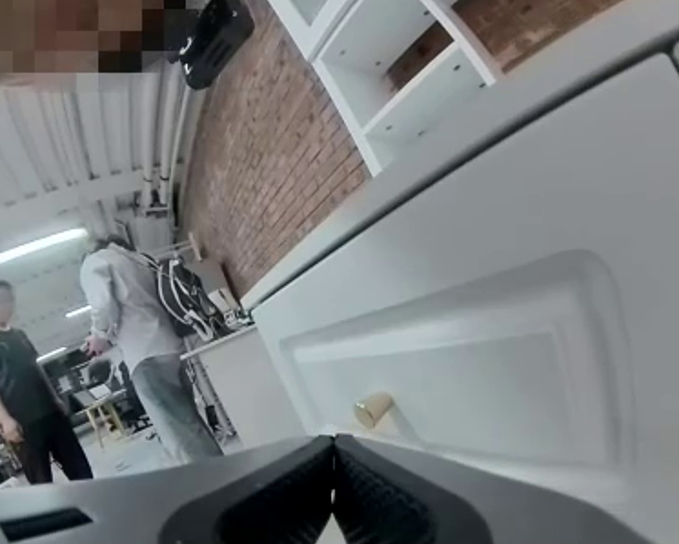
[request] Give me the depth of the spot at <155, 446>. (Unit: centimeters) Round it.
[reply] about 198 cm
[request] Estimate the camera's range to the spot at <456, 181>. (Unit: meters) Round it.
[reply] about 0.10 m
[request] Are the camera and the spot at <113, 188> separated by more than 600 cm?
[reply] no
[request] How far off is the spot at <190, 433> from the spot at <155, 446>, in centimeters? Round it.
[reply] about 184 cm
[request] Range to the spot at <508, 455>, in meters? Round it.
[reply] about 0.11 m
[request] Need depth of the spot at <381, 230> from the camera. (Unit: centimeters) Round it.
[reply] about 14 cm
